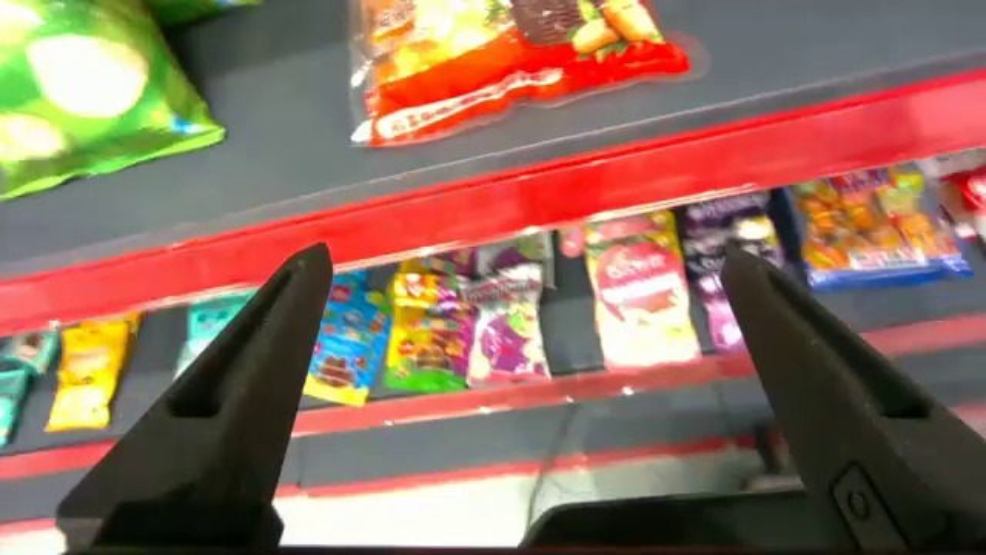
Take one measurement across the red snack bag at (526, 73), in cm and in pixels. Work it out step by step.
Actual size ≈ 18.3 cm
Edge pixels: (355, 73), (680, 73)
Apparent size = 680 - 355 = 325 px
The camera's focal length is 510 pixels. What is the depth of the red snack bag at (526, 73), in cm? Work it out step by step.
Depth = focal length × actual size / apparent size = 510 × 18.3 / 325 = 28.7 cm
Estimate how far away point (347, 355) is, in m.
0.703
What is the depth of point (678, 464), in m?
0.953
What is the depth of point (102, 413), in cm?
74.0
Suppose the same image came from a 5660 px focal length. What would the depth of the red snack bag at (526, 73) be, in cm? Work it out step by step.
Depth = focal length × actual size / apparent size = 5660 × 18.3 / 325 = 318.7 cm
